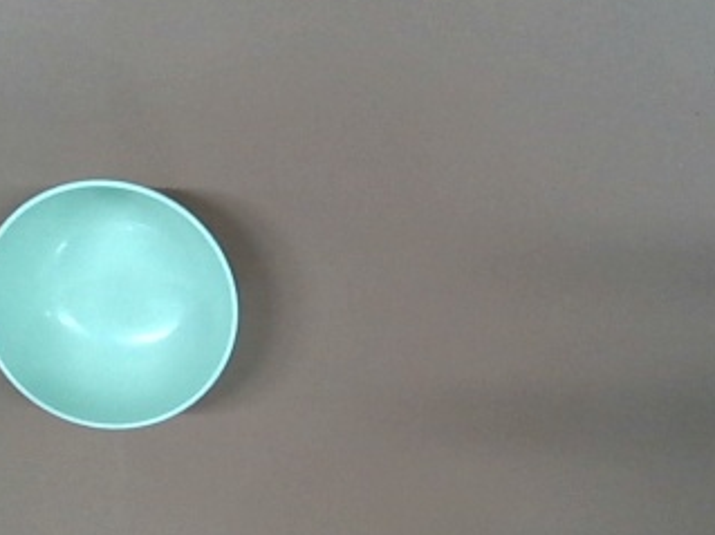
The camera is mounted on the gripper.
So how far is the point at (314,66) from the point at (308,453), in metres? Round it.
0.23 metres

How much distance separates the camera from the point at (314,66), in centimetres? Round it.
About 47 centimetres from the camera.

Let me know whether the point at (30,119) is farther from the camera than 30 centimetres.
Yep

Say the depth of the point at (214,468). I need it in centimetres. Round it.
I'd say 53 centimetres.

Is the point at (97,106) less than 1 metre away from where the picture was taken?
Yep

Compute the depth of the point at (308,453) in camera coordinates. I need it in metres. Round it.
It's roughly 0.53 metres from the lens.

